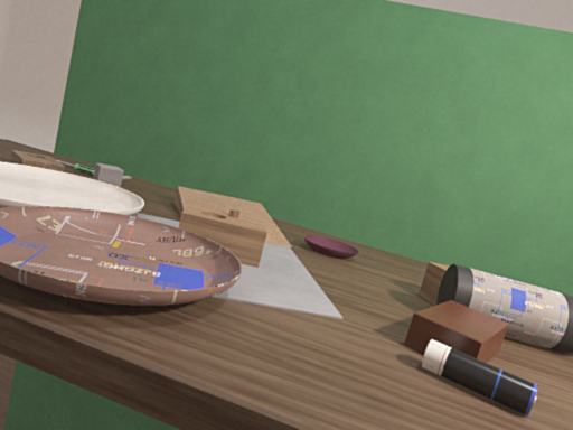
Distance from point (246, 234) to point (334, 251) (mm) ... 182
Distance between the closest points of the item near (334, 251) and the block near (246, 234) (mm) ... 116
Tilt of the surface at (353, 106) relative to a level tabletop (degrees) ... 90
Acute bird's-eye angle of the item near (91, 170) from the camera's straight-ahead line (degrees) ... 79
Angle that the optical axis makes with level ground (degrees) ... 8
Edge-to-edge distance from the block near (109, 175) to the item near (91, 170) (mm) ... 80
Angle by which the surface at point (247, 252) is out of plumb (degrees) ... 0
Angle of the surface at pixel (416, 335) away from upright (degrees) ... 0
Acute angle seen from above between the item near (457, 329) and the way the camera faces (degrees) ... 37
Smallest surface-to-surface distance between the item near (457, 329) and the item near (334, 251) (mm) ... 197
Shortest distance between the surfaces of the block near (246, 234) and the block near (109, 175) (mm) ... 243
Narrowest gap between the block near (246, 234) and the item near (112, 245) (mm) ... 4
